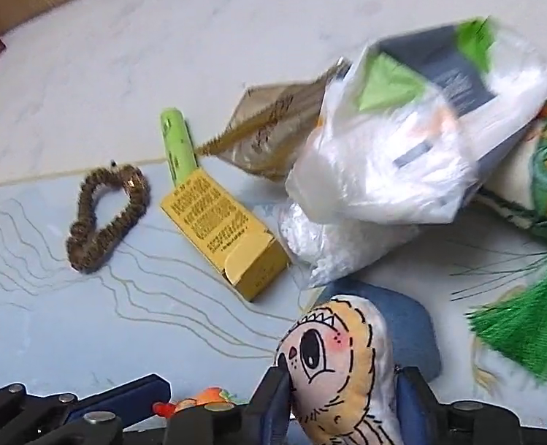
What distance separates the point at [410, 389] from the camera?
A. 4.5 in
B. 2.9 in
A. 4.5 in

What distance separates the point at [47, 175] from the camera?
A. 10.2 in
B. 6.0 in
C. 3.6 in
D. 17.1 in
D. 17.1 in

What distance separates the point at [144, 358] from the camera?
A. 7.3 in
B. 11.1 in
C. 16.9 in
B. 11.1 in

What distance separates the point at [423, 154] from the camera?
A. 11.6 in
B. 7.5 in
B. 7.5 in

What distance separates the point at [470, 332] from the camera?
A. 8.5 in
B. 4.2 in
A. 8.5 in

